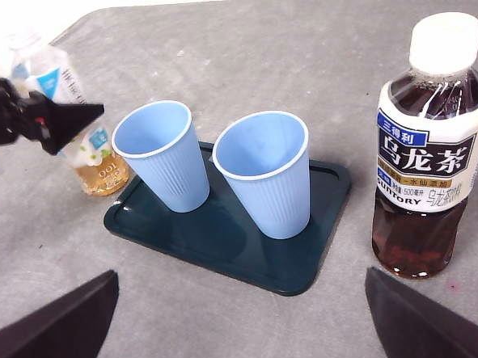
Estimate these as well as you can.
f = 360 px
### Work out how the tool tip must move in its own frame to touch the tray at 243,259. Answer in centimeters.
0.1 to the right, then 11.8 down, then 20.6 forward

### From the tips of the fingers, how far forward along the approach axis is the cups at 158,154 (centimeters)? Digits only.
22.5

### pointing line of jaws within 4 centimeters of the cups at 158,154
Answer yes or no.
No

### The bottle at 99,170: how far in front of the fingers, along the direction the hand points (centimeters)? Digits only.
32.1

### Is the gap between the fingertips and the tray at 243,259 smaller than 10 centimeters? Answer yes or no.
No

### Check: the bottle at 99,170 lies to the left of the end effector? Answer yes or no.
Yes

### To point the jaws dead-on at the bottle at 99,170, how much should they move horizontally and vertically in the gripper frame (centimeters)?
17.4 to the left, then 6.3 down

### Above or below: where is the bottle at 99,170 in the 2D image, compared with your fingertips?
Above

